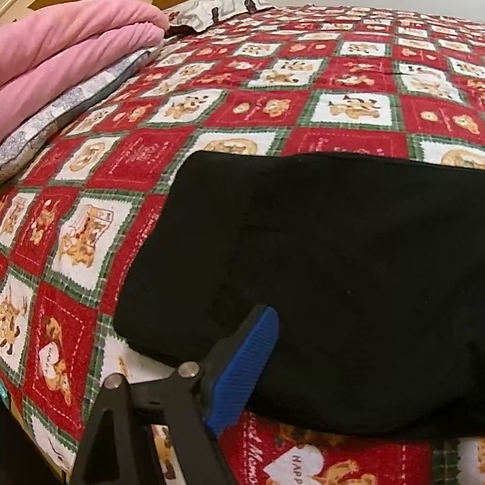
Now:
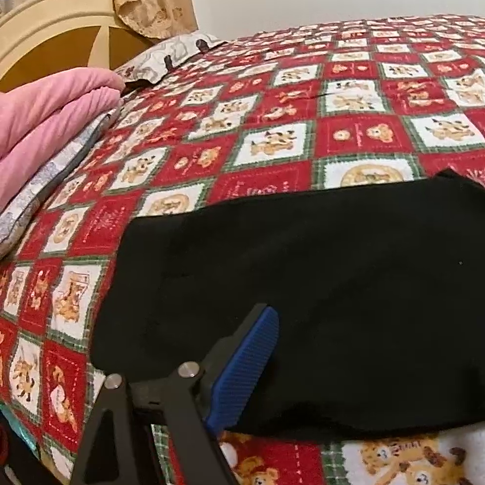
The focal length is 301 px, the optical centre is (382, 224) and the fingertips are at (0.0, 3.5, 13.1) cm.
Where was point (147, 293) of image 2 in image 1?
[215, 246]
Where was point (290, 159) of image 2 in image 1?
[379, 127]
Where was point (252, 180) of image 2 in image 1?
[338, 139]
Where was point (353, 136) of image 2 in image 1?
[441, 120]
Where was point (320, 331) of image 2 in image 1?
[451, 315]
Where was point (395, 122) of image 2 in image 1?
[476, 116]
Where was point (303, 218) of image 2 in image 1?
[426, 190]
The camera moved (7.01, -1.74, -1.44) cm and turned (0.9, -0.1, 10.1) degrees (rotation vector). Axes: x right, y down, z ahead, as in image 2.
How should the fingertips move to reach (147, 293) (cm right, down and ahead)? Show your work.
In image 1: (215, 246)
Lens distortion: too large to triangulate
Estimated depth ≈ 14.3 cm
Right of the camera ≈ -14.9 cm
Down from the camera ≈ 4.3 cm
From the fingertips = (right, down, depth) − fingertips = (-14.9, 4.3, 14.3) − (0.0, 3.5, 13.1) = (-14.9, 0.8, 1.2) cm
Would the fingertips close on that exact spot? no
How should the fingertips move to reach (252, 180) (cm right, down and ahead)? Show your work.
In image 1: (338, 139)
Lens distortion: too large to triangulate
Estimated depth ≈ 24.9 cm
Right of the camera ≈ -11.7 cm
Down from the camera ≈ -4.0 cm
From the fingertips = (right, down, depth) − fingertips = (-11.7, -4.0, 24.9) − (0.0, 3.5, 13.1) = (-11.7, -7.5, 11.8) cm
Would the fingertips close on that exact spot? no
